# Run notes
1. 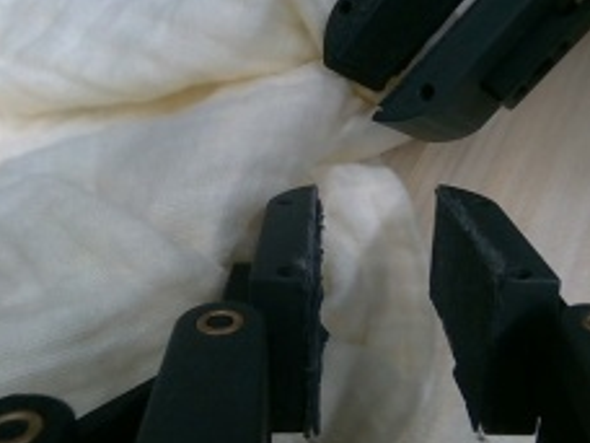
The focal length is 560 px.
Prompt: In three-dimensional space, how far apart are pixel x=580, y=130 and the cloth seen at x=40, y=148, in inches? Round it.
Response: Approx. 5in.

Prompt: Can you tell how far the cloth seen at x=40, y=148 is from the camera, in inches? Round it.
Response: Approx. 5in.

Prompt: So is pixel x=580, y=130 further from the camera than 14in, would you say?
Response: No.

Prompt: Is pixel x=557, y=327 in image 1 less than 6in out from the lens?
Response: Yes.

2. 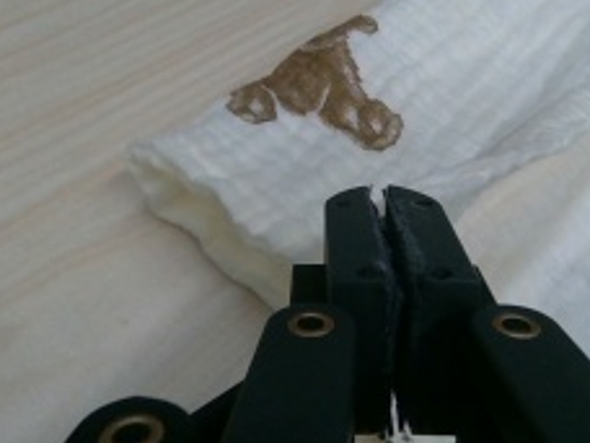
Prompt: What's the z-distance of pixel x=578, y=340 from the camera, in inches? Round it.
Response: Approx. 6in.

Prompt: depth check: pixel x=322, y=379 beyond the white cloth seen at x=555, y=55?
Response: No.

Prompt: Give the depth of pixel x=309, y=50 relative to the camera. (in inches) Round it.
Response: Approx. 8in.

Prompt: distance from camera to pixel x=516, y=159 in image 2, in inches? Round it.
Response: Approx. 7in.

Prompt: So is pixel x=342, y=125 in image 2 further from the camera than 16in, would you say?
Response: No.

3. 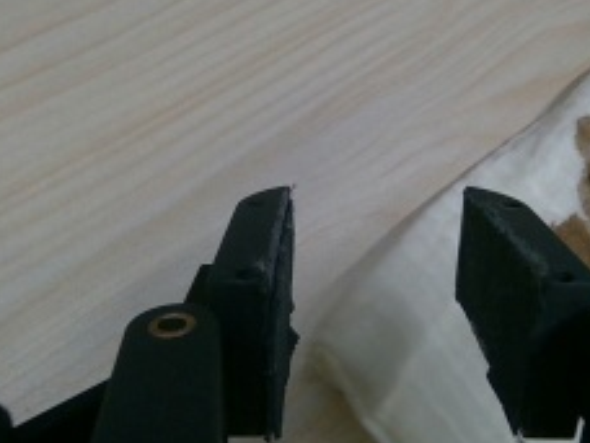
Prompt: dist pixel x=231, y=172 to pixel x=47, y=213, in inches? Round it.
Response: Approx. 2in.

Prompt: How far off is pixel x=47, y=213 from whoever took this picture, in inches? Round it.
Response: Approx. 6in.

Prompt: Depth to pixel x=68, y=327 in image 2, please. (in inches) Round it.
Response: Approx. 6in.

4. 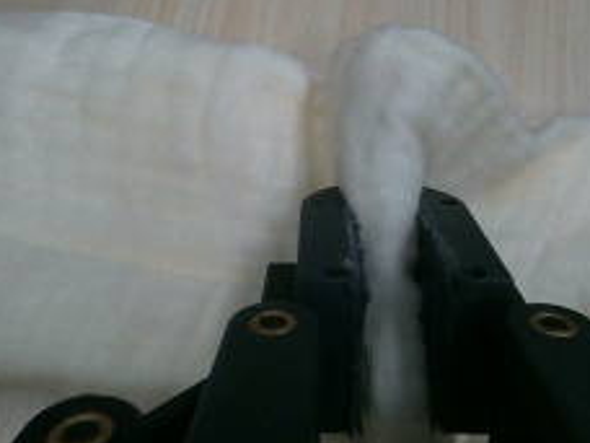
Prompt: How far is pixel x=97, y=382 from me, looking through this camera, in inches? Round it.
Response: Approx. 4in.

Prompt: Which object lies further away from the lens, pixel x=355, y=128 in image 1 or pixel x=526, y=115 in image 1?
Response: Pixel x=526, y=115 in image 1.

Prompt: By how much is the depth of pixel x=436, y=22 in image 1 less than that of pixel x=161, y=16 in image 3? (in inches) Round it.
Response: 2in.

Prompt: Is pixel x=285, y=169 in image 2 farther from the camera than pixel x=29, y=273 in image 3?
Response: Yes.

